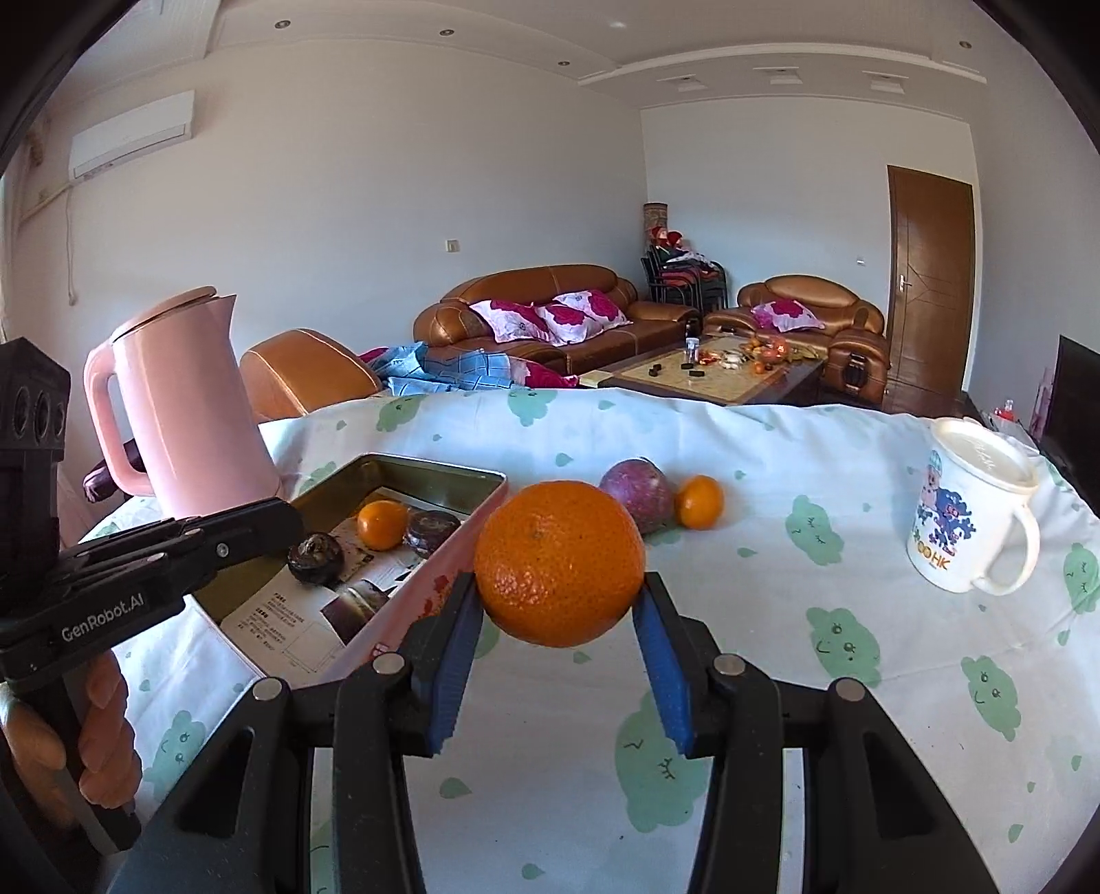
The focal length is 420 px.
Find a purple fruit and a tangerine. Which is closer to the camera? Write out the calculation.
Purple fruit: pixel (639, 485), depth ≈ 27.1 cm
Tangerine: pixel (559, 560), depth ≈ 10.1 cm
Comparison: 10.1 < 27.1
Closer to the camera: tangerine
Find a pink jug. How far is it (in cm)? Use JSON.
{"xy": [207, 461], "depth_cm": 28.2}
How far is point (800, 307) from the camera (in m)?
2.83
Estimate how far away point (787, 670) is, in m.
0.18
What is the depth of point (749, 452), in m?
0.31
